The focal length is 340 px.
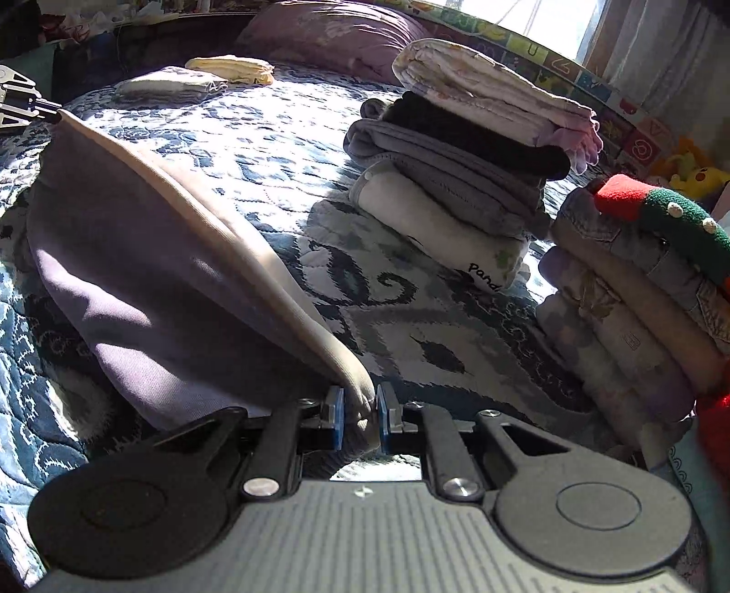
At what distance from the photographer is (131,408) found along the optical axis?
18.0cm

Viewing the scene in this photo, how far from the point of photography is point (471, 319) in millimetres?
308

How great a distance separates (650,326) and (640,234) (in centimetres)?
8.2

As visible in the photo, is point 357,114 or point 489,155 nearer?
point 489,155

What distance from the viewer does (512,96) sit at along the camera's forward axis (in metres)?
0.283

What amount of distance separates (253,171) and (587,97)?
1516mm

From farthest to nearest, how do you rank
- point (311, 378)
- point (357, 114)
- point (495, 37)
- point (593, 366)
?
point (495, 37) → point (357, 114) → point (593, 366) → point (311, 378)

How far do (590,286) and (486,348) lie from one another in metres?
0.124

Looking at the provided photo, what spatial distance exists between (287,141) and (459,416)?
45.2cm

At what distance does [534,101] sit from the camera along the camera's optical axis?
272 millimetres

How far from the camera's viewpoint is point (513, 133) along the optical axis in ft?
0.985

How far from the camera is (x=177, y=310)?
161 mm

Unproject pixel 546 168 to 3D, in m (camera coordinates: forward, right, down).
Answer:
(0.296, 0.195, -0.147)

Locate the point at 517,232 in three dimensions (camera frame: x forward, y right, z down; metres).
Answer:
(0.317, 0.160, -0.078)

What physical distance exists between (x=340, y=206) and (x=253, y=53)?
45.64 inches

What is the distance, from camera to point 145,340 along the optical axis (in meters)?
0.153

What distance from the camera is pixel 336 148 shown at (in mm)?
486

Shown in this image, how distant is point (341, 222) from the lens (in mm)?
358

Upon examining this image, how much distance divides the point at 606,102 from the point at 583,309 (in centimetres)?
144.7

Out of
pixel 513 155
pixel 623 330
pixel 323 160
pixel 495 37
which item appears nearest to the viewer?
pixel 623 330

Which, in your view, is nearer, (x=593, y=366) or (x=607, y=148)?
(x=593, y=366)

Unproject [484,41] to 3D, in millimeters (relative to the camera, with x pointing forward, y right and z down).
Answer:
(1107, 557, -1205)

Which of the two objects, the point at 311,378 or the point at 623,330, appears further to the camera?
the point at 623,330
